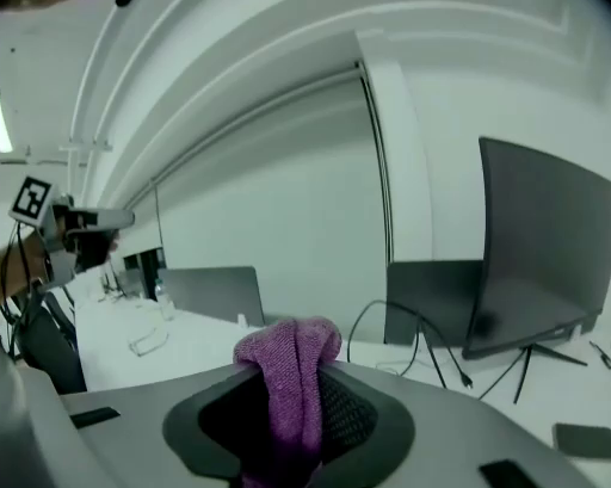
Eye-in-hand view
Question: Give a pixel on the cloth, and its distance along the optical axis in millimeters.
Answer: [289, 415], 70 millimetres

Question: How much distance separates the camera from the point at [133, 245]?
Answer: The depth is 1739 millimetres.

